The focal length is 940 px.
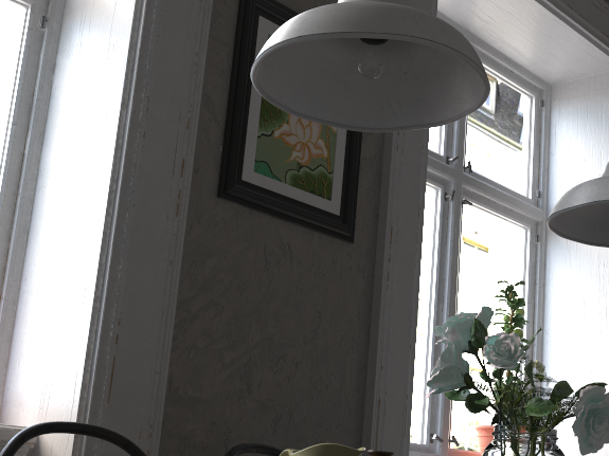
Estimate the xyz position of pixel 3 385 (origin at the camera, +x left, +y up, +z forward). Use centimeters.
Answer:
(76, -40, 237)

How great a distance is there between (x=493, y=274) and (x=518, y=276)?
507mm

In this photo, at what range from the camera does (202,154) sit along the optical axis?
8.05 ft

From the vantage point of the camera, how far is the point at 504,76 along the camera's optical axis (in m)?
4.27

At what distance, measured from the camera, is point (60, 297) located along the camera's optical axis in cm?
227

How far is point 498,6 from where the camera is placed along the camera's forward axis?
382 cm

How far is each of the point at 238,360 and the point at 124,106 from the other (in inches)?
27.9

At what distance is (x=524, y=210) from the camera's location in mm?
4200

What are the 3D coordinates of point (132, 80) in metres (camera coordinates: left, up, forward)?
(0.42, 0.36, 2.31)

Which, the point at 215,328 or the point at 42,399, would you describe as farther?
the point at 215,328

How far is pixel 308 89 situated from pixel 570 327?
110 inches

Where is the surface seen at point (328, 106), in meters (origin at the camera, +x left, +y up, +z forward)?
(-0.04, 0.21, 1.66)

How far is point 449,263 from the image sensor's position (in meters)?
3.76

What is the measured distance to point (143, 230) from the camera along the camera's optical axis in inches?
88.8

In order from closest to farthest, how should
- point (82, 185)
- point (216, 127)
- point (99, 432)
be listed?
point (99, 432) → point (82, 185) → point (216, 127)

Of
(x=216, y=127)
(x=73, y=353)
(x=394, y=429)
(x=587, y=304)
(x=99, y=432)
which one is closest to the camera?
(x=99, y=432)

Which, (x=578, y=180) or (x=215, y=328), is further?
(x=578, y=180)

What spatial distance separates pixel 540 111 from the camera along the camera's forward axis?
14.6 ft

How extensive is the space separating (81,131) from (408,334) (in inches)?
46.1

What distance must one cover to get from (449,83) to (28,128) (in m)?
1.38

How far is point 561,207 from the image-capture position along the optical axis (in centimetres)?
204

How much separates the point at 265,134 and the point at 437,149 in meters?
1.45

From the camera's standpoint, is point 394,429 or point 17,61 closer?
point 17,61
